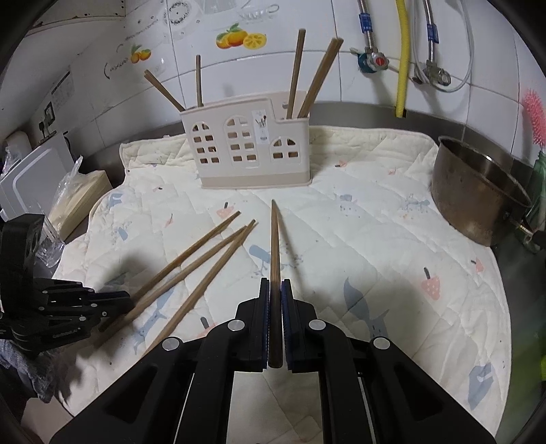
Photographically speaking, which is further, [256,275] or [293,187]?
[293,187]

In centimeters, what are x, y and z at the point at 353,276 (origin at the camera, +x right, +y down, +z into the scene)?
(7.8, 4.2, 18.9)

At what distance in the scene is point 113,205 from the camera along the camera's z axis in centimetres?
36.2

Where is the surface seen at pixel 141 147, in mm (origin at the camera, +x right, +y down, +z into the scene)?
(-312, -203, 402)

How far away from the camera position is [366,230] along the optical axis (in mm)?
233

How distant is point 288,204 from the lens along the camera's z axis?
0.947 ft

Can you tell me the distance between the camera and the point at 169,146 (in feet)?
1.301

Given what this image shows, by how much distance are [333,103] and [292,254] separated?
0.996 feet

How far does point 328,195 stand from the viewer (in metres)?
0.294

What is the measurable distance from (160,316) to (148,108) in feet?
1.565

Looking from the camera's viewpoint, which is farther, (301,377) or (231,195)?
(231,195)

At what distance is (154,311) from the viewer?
0.182 metres

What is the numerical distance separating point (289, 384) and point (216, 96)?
1.577 ft

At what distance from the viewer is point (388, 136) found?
1.096ft

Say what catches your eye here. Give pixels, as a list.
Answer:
- bagged box (78, 198)
- steel pot (477, 194)

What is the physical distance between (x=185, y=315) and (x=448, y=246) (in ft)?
1.006

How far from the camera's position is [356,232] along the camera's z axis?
0.232 metres

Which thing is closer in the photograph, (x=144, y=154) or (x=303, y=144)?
(x=303, y=144)
